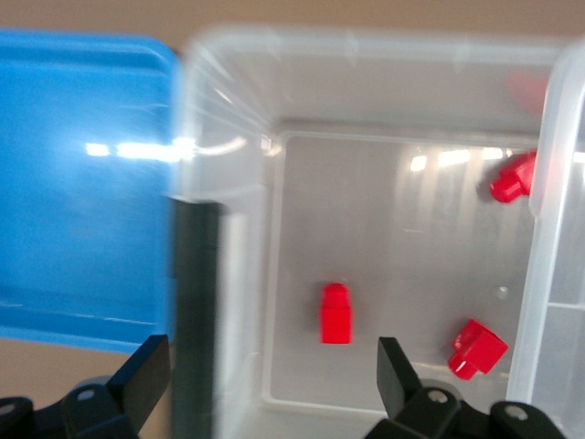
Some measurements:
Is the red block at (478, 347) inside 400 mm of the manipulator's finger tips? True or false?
true
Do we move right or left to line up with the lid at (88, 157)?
left
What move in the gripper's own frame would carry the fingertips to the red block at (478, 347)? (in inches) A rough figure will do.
right by 8 in; down by 3 in; forward by 7 in
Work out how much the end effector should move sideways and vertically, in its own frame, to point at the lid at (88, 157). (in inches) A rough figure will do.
left by 9 in; up by 5 in
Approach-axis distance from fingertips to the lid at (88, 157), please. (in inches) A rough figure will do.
9 in
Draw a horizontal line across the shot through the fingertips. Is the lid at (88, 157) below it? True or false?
false
